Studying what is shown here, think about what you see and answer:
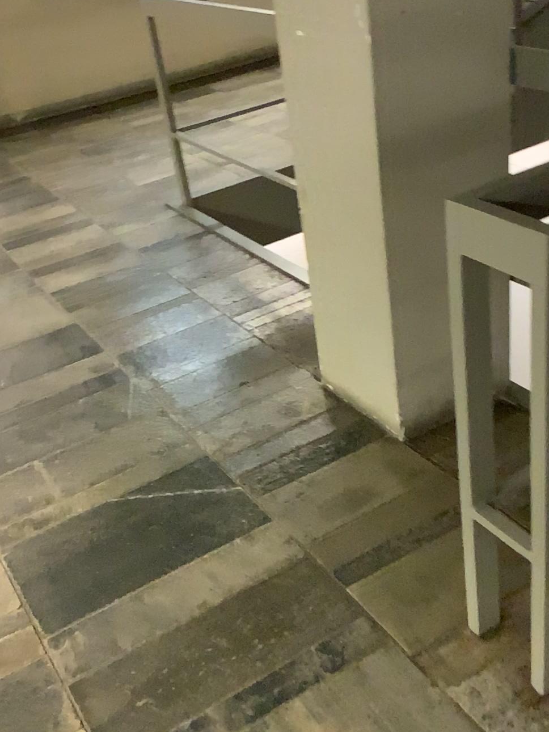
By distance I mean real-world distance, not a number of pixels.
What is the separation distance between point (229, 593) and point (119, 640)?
25cm

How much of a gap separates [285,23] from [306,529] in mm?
1168

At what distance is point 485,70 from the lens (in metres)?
2.04

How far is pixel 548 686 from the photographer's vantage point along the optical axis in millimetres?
1615

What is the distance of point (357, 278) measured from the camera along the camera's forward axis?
2.23m

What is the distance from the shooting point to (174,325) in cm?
310

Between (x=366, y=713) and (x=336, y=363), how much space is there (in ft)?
3.49

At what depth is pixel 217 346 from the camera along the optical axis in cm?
293

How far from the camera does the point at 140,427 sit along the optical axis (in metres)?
2.57

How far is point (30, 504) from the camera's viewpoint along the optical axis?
2.33m

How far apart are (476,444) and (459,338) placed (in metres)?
0.22

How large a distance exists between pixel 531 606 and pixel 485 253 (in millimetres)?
630

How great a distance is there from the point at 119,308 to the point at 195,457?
1.03m

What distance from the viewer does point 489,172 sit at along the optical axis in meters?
2.14

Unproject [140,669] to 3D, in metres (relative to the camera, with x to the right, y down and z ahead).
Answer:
(-0.27, 0.61, 1.80)

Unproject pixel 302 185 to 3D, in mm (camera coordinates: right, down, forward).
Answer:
(73, -472, 2367)

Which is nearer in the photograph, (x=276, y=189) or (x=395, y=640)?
(x=395, y=640)

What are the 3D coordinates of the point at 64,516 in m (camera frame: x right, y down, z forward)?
(-0.53, 0.38, 2.27)

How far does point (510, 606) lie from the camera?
1788mm
